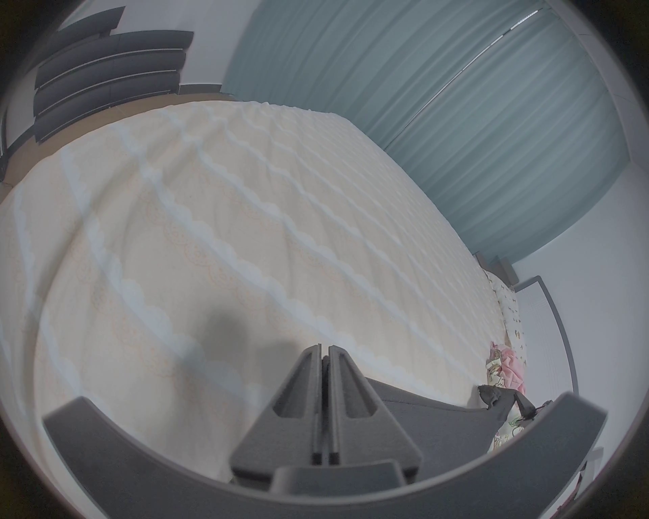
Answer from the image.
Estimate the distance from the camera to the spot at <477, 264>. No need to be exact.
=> Somewhere near 105 cm.
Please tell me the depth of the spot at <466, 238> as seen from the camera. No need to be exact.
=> Looks like 135 cm.
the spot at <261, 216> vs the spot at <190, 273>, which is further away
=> My answer is the spot at <261, 216>.
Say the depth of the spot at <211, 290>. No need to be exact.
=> Roughly 12 cm from the viewpoint.
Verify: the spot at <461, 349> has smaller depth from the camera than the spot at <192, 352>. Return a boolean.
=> False
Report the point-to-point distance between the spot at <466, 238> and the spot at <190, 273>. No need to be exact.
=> About 190 cm.
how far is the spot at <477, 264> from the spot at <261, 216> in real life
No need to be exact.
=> Straight line: 150 cm.
